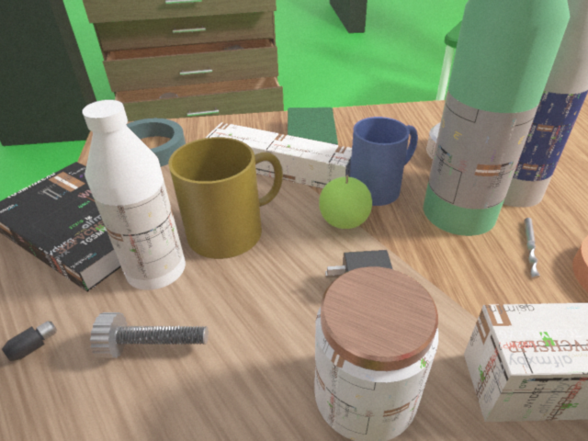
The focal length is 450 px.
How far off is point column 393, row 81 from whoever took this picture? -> About 229.1 cm from the camera.
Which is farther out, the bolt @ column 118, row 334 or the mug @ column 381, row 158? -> Looks like the mug.
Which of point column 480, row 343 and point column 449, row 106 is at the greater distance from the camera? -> It's point column 449, row 106.
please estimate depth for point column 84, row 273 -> Close to 45.0 cm.
